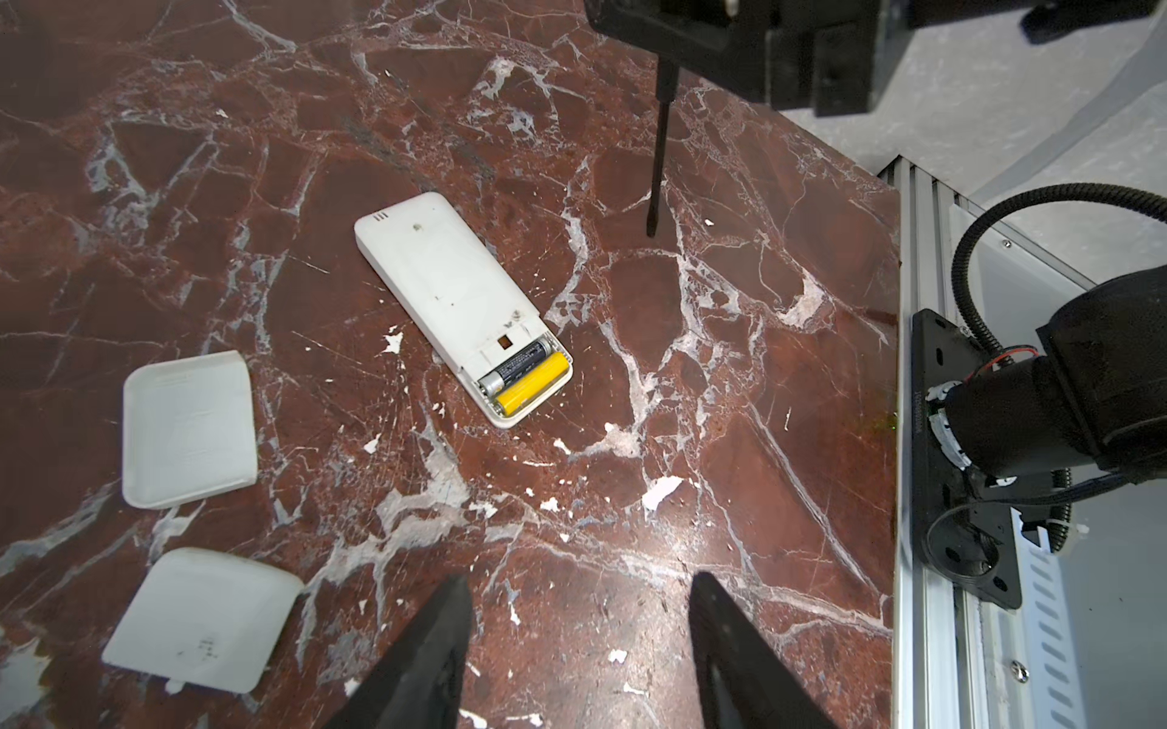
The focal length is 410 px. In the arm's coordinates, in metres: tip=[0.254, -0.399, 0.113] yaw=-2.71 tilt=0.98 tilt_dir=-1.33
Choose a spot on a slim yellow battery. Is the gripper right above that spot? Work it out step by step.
Slim yellow battery: pixel (530, 387)
Going straight down, the gripper lands at: (515, 599)
Gap right in the image ≈ 0.000 m
Gap up in the image ≈ 0.089 m
Image right, in the arm's axes = (cos(yaw), sin(yaw)) = (cos(-2.71), sin(-2.71)) = (-0.908, -0.418)
Image up, in the arm's axes = (-sin(yaw), cos(yaw)) = (0.418, -0.908)
Move = gap right * image right + gap up * image up = 0.000 * (-0.908, -0.418) + 0.089 * (0.418, -0.908) = (0.037, -0.081) m
Goal = tip + move = (0.254, -0.399) + (0.037, -0.081) = (0.291, -0.480) m
Distance to move = sqrt(0.037^2 + (-0.081)^2) = 0.089 m
Lined up (within 0.02 m)? 0.089 >= 0.02, so no
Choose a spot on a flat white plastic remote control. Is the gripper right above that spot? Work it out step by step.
Flat white plastic remote control: pixel (442, 284)
Going straight down, the gripper lands at: (515, 599)
Gap right in the image ≈ -0.049 m
Gap up in the image ≈ 0.134 m
Image right, in the arm's axes = (cos(yaw), sin(yaw)) = (cos(-2.71), sin(-2.71)) = (-0.908, -0.418)
Image up, in the arm's axes = (-sin(yaw), cos(yaw)) = (0.418, -0.908)
Move = gap right * image right + gap up * image up = -0.049 * (-0.908, -0.418) + 0.134 * (0.418, -0.908) = (0.101, -0.101) m
Goal = tip + move = (0.254, -0.399) + (0.101, -0.101) = (0.355, -0.500) m
Distance to move = sqrt(0.101^2 + (-0.101)^2) = 0.143 m
Lined up (within 0.02 m)? 0.143 >= 0.02, so no
